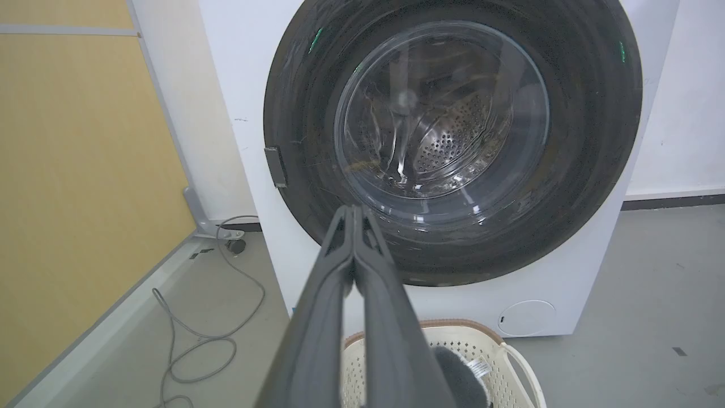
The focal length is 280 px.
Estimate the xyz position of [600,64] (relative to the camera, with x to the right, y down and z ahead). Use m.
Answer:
(0.282, -0.155, 0.308)

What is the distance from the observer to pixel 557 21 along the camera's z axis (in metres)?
0.301

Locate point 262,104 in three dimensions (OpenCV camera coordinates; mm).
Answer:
(-141, -133, 399)

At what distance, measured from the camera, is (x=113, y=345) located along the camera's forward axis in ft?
2.418

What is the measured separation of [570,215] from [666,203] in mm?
1024

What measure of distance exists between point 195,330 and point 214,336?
7.6cm

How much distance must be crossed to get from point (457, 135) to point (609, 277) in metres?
0.690

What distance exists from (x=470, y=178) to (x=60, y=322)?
3.219 feet

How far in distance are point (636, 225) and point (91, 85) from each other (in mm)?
1742

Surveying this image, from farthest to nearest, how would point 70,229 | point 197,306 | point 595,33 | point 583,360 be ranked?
1. point 197,306
2. point 70,229
3. point 583,360
4. point 595,33

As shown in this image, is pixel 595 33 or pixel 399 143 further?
pixel 399 143

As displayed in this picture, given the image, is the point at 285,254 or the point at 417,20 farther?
the point at 285,254

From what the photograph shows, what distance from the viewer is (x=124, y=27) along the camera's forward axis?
79.7 cm

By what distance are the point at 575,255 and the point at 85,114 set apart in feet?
3.840

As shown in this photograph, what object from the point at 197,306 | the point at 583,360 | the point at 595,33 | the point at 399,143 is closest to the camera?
the point at 595,33

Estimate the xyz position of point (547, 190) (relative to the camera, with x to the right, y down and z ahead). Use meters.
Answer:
(0.271, -0.009, 0.393)

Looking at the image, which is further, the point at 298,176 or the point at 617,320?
the point at 617,320

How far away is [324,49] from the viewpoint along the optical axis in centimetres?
34.1

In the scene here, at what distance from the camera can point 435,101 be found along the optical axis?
1.381ft

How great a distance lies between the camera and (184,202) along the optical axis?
1.042m

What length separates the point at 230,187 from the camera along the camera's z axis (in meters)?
1.104

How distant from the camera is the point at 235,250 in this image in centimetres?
106.5

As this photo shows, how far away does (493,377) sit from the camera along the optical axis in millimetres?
453
